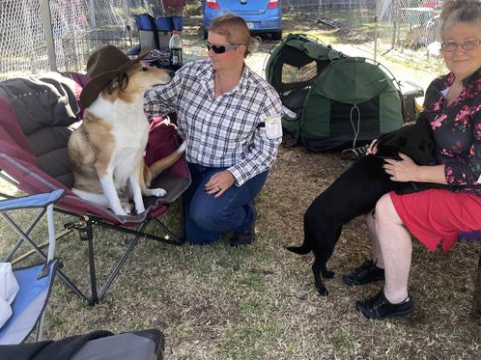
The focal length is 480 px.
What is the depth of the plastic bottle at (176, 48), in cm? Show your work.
Edge pixels: (175, 30), (177, 65)
Actual size ≈ 34.9 cm
Size in the image = √((177 − 175)² + (65 − 30)²) = 35 px
Distance = focal length × actual size / size in the image = 480 × 34.9 / 35 = 478.6 cm
